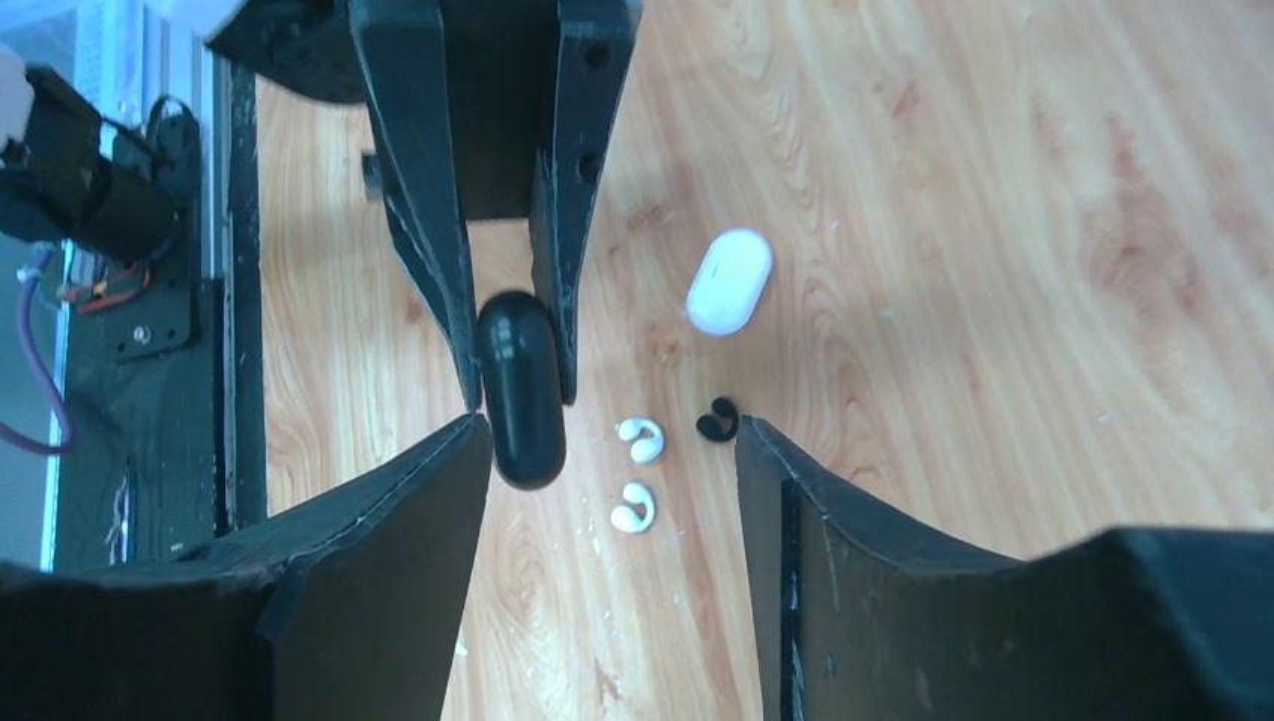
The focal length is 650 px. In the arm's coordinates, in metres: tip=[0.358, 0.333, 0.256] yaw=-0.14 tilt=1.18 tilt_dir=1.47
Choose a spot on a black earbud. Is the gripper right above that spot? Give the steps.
Black earbud: at (718, 431)
Going straight down, the gripper lands at: (673, 506)
Offset right in the image ≈ 0.028 m
Offset up in the image ≈ 0.040 m
Image right, in the arm's axes = (cos(yaw), sin(yaw)) = (cos(-0.14), sin(-0.14)) = (0.990, -0.140)
Image up, in the arm's axes = (-sin(yaw), cos(yaw)) = (0.140, 0.990)
Move = offset right × image right + offset up × image up = 0.028 × (0.990, -0.140) + 0.040 × (0.140, 0.990) = (0.033, 0.036) m
Goal = tip + move = (0.358, 0.333) + (0.033, 0.036) = (0.391, 0.369) m
Length of the move = √(0.033² + 0.036²) = 0.049 m
Lined up (within 0.02 m)? 0.049 ≥ 0.02, so no
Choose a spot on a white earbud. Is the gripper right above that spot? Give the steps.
White earbud: at (625, 518)
Going straight down, the gripper lands at: (673, 506)
Offset right in the image ≈ -0.027 m
Offset up in the image ≈ -0.008 m
Image right, in the arm's axes = (cos(yaw), sin(yaw)) = (cos(-0.14), sin(-0.14)) = (0.990, -0.140)
Image up, in the arm's axes = (-sin(yaw), cos(yaw)) = (0.140, 0.990)
Move = offset right × image right + offset up × image up = -0.027 × (0.990, -0.140) + (-0.008) × (0.140, 0.990) = (-0.028, -0.004) m
Goal = tip + move = (0.358, 0.333) + (-0.028, -0.004) = (0.330, 0.329) m
Length of the move = √((-0.028)² + (-0.004)²) = 0.028 m
Lined up (within 0.02 m)? 0.028 ≥ 0.02, so no
